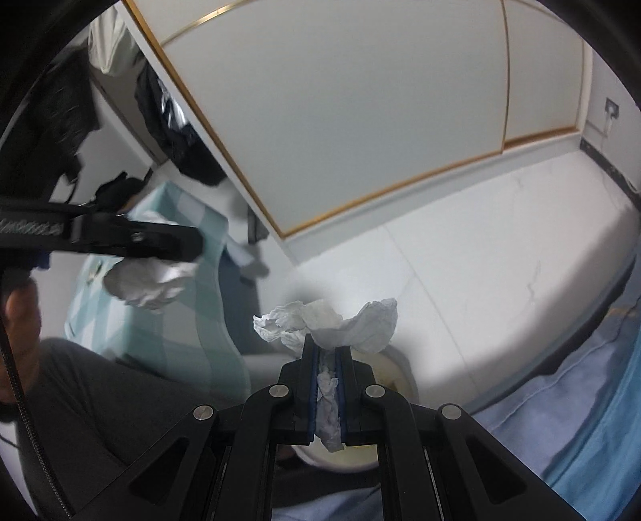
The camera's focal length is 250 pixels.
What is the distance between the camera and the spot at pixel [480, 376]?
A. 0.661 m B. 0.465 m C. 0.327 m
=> B.
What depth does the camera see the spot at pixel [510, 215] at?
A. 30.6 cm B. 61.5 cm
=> B.
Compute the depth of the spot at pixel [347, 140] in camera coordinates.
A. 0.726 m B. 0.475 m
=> B.
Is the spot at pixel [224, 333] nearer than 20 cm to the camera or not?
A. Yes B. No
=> B.
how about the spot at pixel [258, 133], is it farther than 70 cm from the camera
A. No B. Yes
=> A.
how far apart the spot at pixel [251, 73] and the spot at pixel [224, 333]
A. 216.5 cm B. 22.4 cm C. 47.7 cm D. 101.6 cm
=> C.
